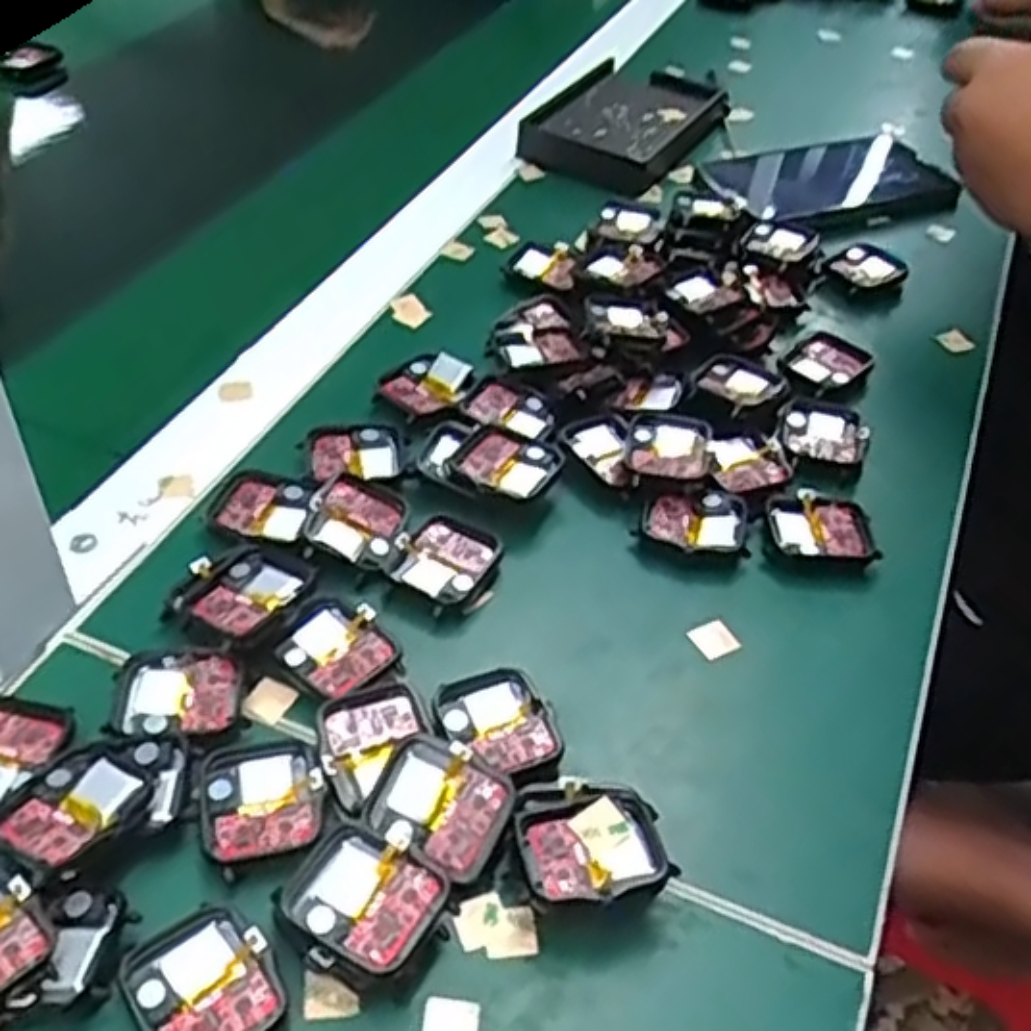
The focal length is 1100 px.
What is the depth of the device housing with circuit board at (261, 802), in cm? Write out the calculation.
Opposite edges: (231, 748), (231, 881)
Actual size ≈ 4.3 cm
Size in the image = 881 − 748 = 133 px
Depth = focal length × actual size ÷ size in the image = 1100 × 4.3 ÷ 133 = 35.6 cm
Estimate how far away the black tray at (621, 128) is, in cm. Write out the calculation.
Opposite edges: (516, 151), (727, 98)
Actual size ≈ 14.4 cm
Size in the image = √((727 − 516)² + (151 − 98)²) = 218 px
Depth = focal length × actual size ÷ size in the image = 1100 × 14.4 ÷ 218 = 72.7 cm
